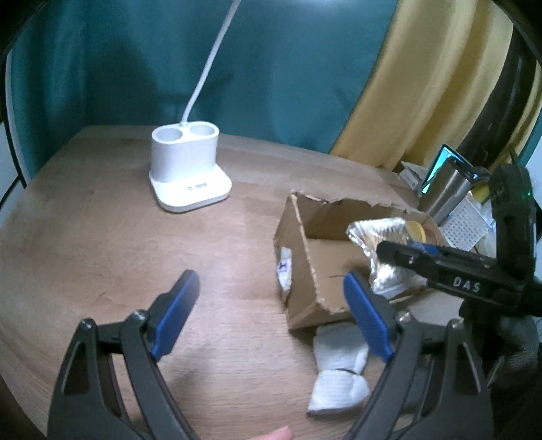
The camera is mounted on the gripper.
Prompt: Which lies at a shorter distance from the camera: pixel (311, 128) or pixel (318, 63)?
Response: Pixel (318, 63).

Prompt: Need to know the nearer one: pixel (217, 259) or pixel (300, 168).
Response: Pixel (217, 259).

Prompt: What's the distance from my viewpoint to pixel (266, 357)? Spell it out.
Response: Fifteen centimetres.

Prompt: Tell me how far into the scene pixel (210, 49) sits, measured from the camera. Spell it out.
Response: Twenty-six centimetres.

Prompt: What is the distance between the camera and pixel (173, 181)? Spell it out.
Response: Twenty-four centimetres.

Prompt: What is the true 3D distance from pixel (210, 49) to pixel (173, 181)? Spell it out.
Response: Twenty-five centimetres.

